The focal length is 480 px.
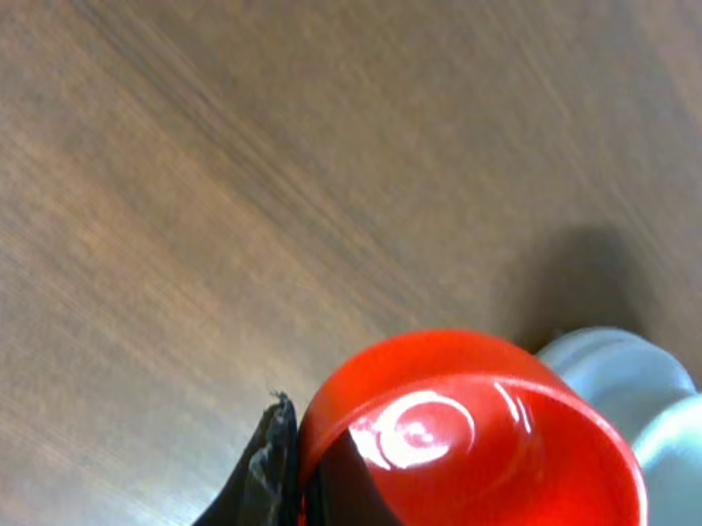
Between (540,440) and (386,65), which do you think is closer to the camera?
(540,440)

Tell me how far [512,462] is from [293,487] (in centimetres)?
6.5

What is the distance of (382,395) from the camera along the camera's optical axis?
3.08 inches

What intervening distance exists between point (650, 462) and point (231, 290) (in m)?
0.30

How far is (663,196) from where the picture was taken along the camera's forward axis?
0.36m

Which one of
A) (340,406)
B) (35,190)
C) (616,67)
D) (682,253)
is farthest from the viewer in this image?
(682,253)

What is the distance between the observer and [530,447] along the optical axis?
0.11 m

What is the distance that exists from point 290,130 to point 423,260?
112mm

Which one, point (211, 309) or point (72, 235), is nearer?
point (72, 235)

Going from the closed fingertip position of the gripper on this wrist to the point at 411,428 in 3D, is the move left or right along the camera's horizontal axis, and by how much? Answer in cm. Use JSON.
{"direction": "right", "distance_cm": 2.2}

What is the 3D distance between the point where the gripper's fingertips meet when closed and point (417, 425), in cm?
2.8

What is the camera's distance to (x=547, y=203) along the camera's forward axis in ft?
1.07

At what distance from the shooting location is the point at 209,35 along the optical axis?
23.5 cm

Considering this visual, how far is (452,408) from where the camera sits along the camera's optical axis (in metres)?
0.11

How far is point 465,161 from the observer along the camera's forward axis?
299 millimetres

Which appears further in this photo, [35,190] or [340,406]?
[35,190]

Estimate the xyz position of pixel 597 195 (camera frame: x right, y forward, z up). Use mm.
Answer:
(170, 341, 47)

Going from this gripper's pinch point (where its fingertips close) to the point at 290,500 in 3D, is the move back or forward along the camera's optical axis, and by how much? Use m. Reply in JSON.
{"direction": "back", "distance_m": 0.032}

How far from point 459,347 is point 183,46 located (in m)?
0.21

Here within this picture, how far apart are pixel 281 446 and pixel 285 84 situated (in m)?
0.22

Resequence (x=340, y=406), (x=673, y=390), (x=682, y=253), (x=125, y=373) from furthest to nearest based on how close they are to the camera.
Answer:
1. (x=682, y=253)
2. (x=673, y=390)
3. (x=125, y=373)
4. (x=340, y=406)

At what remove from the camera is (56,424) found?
0.23m

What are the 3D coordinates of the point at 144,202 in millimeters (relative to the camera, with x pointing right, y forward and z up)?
(-105, 233, 31)

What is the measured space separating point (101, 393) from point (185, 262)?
8.1 cm

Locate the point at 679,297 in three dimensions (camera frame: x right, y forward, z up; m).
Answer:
(0.253, 0.385, -0.027)

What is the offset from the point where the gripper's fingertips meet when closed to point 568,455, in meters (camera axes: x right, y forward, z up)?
(0.054, 0.009, -0.007)

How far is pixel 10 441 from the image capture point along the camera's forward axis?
224 mm
